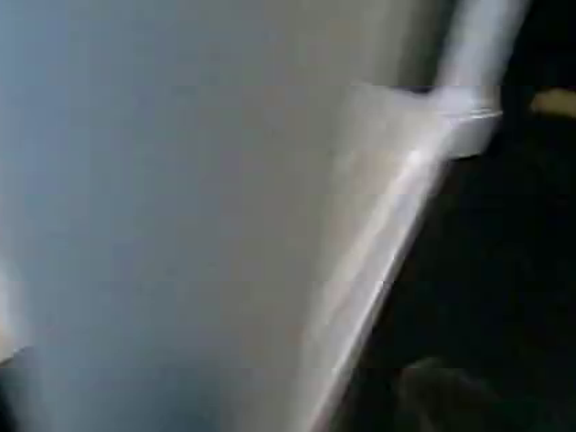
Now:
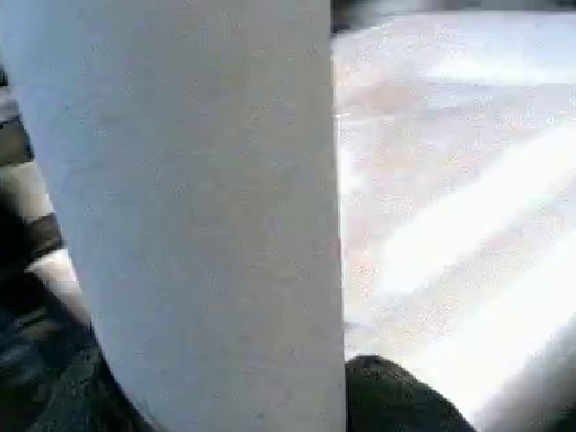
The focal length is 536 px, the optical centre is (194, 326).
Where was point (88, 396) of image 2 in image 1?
on the gripper
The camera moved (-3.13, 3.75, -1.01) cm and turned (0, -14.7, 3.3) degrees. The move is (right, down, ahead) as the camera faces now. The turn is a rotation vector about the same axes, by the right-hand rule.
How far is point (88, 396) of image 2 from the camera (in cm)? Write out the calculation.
In image 1: it moves with the camera, so can't triangulate
Depth: about 8.3 cm
